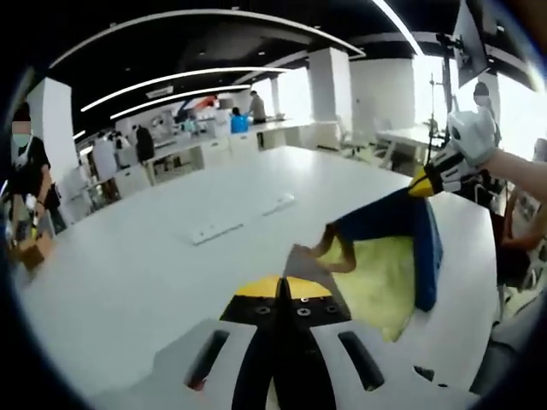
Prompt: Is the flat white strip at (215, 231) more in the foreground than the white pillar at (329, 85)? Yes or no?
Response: yes

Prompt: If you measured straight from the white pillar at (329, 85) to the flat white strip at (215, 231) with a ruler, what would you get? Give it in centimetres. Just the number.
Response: 438.2

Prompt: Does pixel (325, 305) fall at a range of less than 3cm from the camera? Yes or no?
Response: no

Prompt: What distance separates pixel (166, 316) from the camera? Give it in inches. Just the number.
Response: 7.8

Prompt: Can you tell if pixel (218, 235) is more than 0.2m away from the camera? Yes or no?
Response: yes

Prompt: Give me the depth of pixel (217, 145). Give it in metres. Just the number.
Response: 2.065

